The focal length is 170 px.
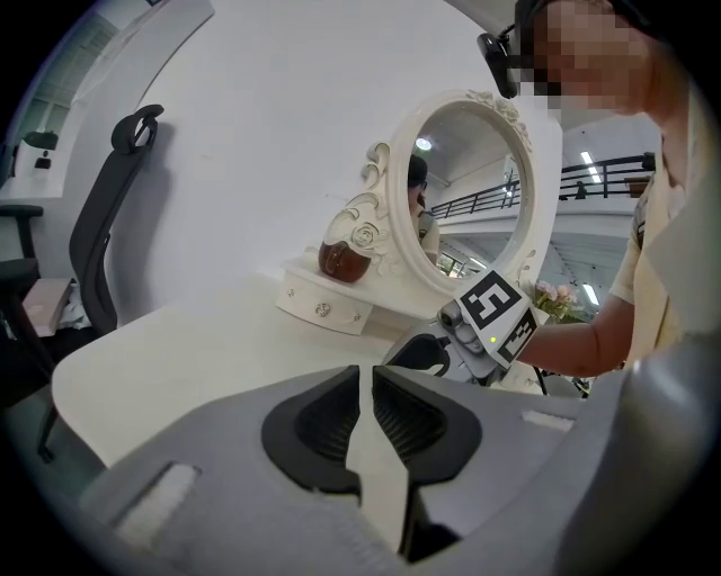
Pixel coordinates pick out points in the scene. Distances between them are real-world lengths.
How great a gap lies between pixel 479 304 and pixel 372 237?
10.79 inches

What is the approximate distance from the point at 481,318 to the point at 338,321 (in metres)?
0.228

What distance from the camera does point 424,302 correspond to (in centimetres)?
44.9

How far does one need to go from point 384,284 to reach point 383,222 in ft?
0.499

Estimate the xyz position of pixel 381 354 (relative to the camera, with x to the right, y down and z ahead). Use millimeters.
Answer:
(34, 132, 300)

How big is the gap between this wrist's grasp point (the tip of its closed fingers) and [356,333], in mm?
221

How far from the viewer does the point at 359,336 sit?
33.1cm

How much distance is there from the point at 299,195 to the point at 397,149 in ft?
0.842

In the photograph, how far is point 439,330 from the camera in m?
0.210

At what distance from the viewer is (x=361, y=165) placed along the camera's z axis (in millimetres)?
353

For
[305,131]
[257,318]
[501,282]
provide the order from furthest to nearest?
[305,131] → [257,318] → [501,282]

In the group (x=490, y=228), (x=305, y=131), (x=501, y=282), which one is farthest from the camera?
(x=490, y=228)

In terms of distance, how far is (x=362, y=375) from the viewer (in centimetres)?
22.7

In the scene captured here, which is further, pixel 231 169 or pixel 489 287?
pixel 231 169

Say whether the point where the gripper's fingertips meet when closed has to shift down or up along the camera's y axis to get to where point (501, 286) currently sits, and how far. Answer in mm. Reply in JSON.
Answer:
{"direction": "up", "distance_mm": 50}

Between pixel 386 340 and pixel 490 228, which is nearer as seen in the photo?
pixel 386 340

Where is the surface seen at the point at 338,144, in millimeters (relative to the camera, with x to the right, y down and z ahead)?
(-58, -333, 339)

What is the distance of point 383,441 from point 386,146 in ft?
1.705

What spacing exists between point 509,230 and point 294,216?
367.4 centimetres

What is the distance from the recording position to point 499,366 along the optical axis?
13.9cm

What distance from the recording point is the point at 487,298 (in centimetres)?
15.5

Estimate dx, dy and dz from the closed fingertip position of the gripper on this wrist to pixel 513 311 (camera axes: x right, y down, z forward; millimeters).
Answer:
(129, -28, 15)

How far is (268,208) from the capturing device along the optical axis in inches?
14.52

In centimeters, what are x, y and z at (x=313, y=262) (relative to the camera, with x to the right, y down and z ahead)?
(-10.0, -4.3, 34.0)

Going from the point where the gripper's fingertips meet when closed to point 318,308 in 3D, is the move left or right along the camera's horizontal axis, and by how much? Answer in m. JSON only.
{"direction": "left", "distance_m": 0.085}

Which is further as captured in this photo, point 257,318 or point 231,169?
point 231,169

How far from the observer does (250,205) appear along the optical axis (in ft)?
1.193
